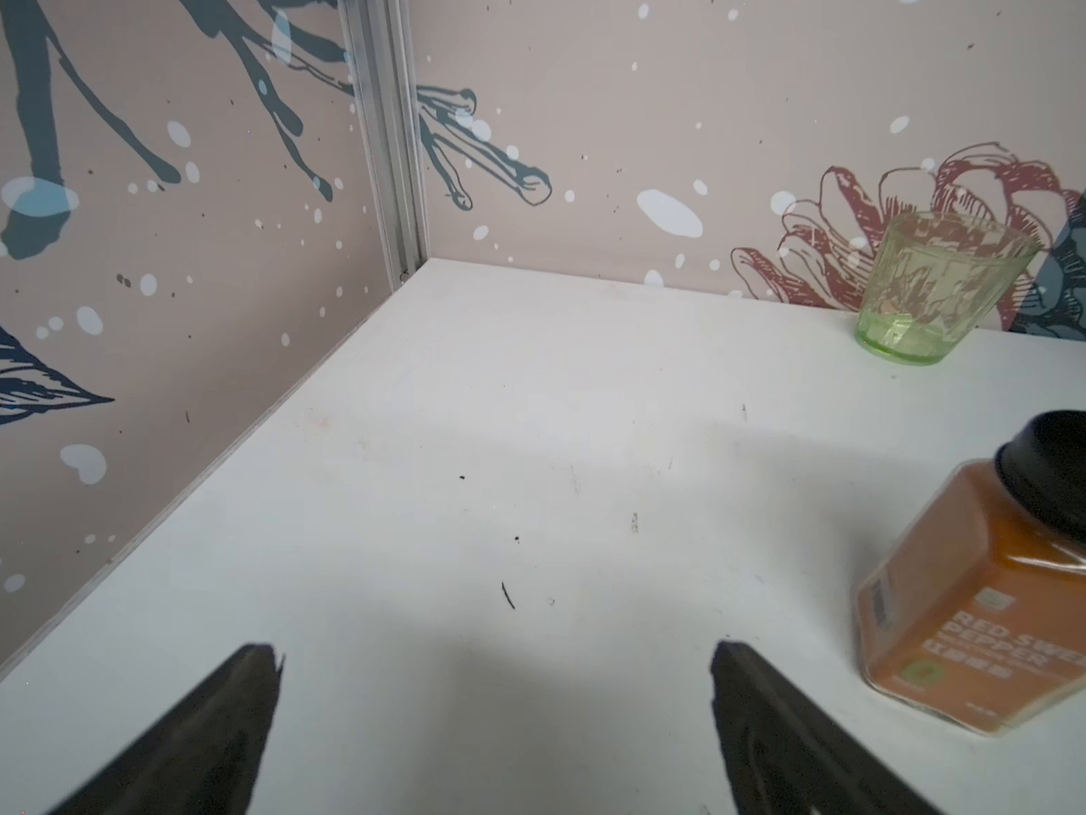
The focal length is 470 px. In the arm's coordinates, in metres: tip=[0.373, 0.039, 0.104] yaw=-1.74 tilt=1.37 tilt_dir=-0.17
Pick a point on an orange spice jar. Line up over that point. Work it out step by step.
Orange spice jar: pixel (1015, 588)
Going straight down, the gripper lands at: (503, 803)
Error right in the image ~ 0.145 m
Error up in the image ~ 0.026 m
Image right, in the arm's axes = (cos(yaw), sin(yaw)) = (cos(-1.74), sin(-1.74)) = (-0.168, -0.986)
Image up, in the arm's axes = (-sin(yaw), cos(yaw)) = (0.986, -0.168)
Move = error right * image right + error up * image up = 0.145 * (-0.168, -0.986) + 0.026 * (0.986, -0.168) = (0.001, -0.147) m
Goal = tip + move = (0.373, 0.039) + (0.001, -0.147) = (0.374, -0.108) m
Length of the move = sqrt(0.001**2 + (-0.147)**2) = 0.147 m
Lined up already (within 0.02 m)? 0.147 >= 0.02, so no
